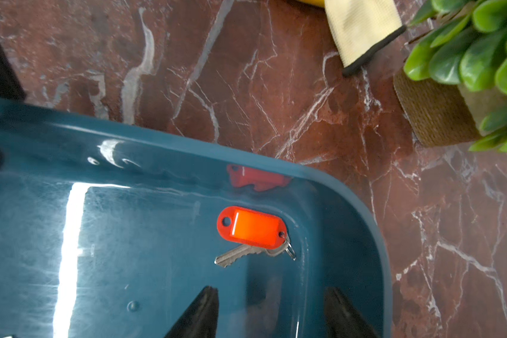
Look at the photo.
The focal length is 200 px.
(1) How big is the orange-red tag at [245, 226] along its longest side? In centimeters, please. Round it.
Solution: 5
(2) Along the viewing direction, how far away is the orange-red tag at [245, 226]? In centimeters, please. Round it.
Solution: 14
